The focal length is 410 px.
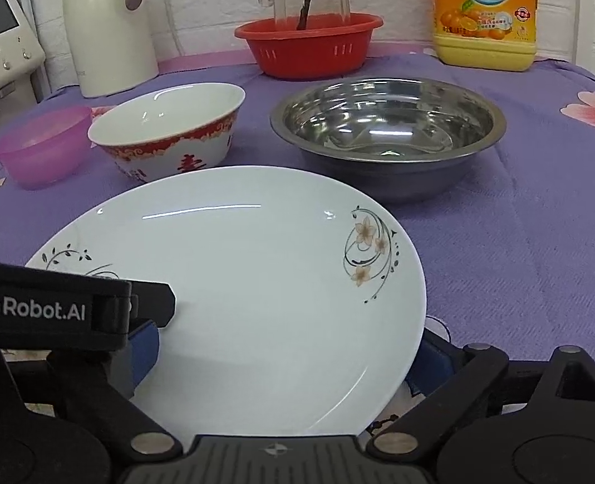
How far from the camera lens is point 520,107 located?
0.343 m

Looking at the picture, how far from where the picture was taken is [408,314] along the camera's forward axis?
0.399 ft

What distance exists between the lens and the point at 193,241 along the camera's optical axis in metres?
0.187

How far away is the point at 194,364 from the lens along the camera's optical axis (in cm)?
14.3

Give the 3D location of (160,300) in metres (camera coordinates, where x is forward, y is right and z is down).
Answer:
(0.151, -0.052, 0.022)

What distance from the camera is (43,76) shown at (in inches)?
25.93

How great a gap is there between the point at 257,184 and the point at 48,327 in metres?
0.127

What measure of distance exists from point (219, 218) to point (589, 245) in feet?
0.644

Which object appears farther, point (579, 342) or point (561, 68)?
point (561, 68)

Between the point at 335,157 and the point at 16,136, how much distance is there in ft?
1.056

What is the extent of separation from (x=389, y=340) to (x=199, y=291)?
0.083m

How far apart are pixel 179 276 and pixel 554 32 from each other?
657 millimetres

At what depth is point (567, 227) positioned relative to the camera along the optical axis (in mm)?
200

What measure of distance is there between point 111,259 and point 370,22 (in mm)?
430

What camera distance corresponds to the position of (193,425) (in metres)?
0.124

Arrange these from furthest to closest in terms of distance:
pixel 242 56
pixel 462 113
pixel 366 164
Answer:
pixel 242 56 → pixel 462 113 → pixel 366 164

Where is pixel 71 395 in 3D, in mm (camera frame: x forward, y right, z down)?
(68, -43, 30)

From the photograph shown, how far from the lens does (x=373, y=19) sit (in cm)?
45.8

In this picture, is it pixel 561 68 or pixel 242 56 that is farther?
pixel 242 56

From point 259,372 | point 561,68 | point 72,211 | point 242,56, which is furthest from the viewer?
point 242,56

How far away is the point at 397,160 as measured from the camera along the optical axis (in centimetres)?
18.8

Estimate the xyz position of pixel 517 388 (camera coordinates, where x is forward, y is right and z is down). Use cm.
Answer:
(8.2, 5.1, 3.4)

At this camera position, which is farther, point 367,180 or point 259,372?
point 367,180
